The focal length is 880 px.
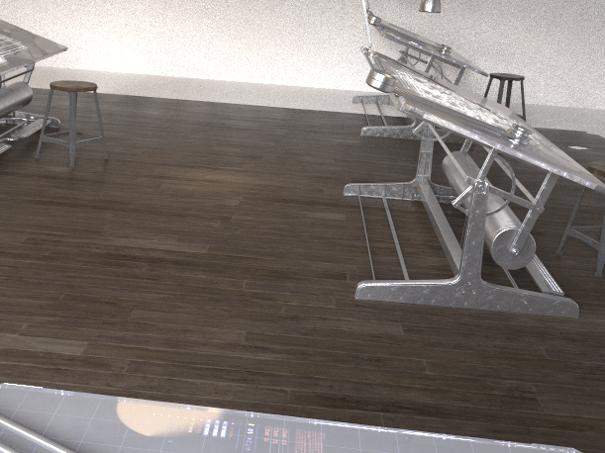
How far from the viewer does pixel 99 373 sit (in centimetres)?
308

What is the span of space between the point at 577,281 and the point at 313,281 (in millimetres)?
1341

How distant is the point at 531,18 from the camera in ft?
32.0

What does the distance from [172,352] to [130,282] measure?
0.71 metres

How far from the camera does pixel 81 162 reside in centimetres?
585

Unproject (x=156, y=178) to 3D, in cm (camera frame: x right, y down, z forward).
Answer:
(-94, -31, 562)

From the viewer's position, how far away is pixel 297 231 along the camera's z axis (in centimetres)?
480

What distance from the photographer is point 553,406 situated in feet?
10.4

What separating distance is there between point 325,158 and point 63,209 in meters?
2.32

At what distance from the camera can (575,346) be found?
367 centimetres

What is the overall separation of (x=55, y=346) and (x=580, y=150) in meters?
5.59

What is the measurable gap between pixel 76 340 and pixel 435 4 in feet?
8.18

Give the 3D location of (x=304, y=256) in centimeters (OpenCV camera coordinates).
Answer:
(1, 15, 443)

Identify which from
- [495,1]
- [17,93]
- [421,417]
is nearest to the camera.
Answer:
[421,417]

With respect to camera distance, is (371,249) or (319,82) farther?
(319,82)

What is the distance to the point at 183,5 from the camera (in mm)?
9755

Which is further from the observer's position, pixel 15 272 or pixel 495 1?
pixel 495 1

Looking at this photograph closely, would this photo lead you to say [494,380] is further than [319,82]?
No

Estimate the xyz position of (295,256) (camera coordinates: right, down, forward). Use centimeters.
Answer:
(-4, 15, 442)

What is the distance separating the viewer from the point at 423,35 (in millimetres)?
9821

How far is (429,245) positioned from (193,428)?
3.55m

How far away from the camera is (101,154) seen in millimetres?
6106

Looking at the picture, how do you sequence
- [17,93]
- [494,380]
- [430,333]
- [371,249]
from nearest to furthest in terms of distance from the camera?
[494,380]
[430,333]
[371,249]
[17,93]
